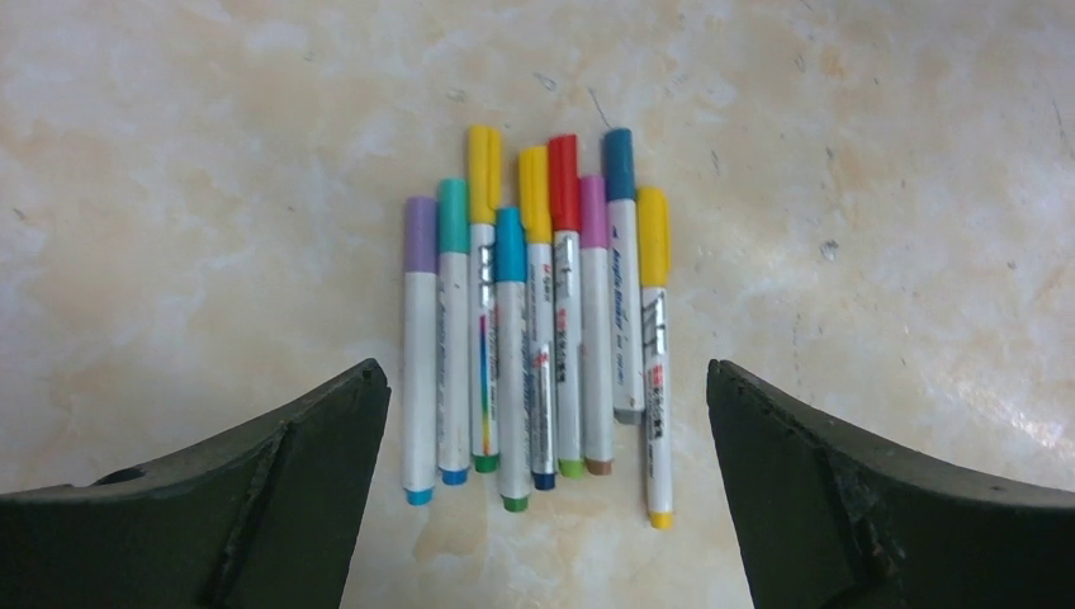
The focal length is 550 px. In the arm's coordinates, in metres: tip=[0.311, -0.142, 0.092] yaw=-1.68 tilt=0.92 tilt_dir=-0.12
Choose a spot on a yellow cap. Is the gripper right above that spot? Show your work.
Yellow cap: pixel (654, 244)
Going straight down, the gripper lands at: (544, 361)
Error right in the image ≈ 0.046 m
Error up in the image ≈ 0.048 m
Image right, in the arm's axes = (cos(yaw), sin(yaw)) = (cos(-1.68), sin(-1.68)) = (-0.109, -0.994)
Image up, in the arm's axes = (-sin(yaw), cos(yaw)) = (0.994, -0.109)
Move = error right × image right + error up × image up = 0.046 × (-0.109, -0.994) + 0.048 × (0.994, -0.109) = (0.043, -0.051) m
Target = tip + move = (0.311, -0.142) + (0.043, -0.051) = (0.354, -0.193) m
Distance to move = √(0.043² + (-0.051)²) = 0.067 m
Lined up (within 0.02 m)? 0.067 ≥ 0.02, so no
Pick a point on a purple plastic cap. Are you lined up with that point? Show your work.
Purple plastic cap: pixel (420, 216)
Going straight down, the gripper lands at: (544, 361)
Error right in the image ≈ -0.050 m
Error up in the image ≈ 0.058 m
Image right, in the arm's axes = (cos(yaw), sin(yaw)) = (cos(-1.68), sin(-1.68)) = (-0.109, -0.994)
Image up, in the arm's axes = (-sin(yaw), cos(yaw)) = (0.994, -0.109)
Move = error right × image right + error up × image up = -0.050 × (-0.109, -0.994) + 0.058 × (0.994, -0.109) = (0.063, 0.043) m
Target = tip + move = (0.311, -0.142) + (0.063, 0.043) = (0.374, -0.099) m
Distance to move = √(0.063² + 0.043²) = 0.076 m
Lined up (within 0.02 m)? 0.076 ≥ 0.02, so no
